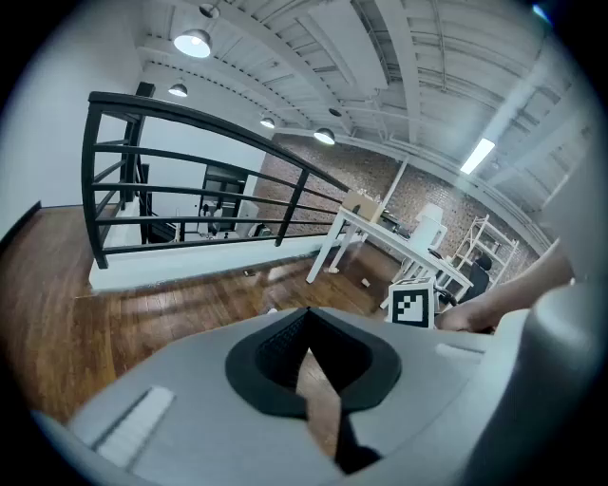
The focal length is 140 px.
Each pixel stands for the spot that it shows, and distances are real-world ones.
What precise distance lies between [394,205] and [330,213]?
244.5 centimetres

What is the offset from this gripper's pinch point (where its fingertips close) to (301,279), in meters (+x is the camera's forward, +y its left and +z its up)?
(1.246, 0.041, -0.346)

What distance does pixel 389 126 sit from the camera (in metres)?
2.63

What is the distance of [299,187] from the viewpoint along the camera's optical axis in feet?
4.19

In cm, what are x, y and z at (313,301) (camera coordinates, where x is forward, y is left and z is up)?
(115.4, -7.6, -53.5)

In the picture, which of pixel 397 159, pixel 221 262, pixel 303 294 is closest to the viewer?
pixel 221 262

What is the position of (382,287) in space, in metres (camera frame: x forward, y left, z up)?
(1.854, -1.108, -0.702)

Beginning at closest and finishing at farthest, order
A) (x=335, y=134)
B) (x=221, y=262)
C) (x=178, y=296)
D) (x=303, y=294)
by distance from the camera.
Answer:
(x=178, y=296) < (x=221, y=262) < (x=303, y=294) < (x=335, y=134)

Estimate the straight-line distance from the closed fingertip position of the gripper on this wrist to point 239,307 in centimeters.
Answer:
92.1

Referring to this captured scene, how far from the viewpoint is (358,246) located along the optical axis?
10.481ft

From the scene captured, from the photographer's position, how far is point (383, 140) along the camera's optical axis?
295.1 cm

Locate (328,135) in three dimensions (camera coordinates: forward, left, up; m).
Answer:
(2.797, -0.520, 2.321)

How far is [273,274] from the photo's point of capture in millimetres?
1255

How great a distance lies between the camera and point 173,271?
0.73 m

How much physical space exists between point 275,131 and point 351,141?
3872 millimetres

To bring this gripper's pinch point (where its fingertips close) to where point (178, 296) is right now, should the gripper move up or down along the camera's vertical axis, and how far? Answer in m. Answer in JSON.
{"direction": "down", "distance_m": 0.300}

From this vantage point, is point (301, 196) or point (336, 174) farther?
point (301, 196)

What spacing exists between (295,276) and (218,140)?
554.0cm

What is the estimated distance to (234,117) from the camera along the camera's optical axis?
3971 millimetres

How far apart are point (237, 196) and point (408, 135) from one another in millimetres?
4032

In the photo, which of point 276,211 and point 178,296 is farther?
point 276,211

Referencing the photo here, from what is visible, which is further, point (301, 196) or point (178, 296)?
point (301, 196)

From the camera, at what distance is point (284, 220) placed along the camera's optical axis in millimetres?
1387

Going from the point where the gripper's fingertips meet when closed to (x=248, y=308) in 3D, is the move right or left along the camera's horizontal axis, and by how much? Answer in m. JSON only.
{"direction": "left", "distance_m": 0.378}

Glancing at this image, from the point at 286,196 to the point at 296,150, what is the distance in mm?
1868

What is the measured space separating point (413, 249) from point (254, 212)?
644.4cm

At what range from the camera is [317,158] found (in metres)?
4.58
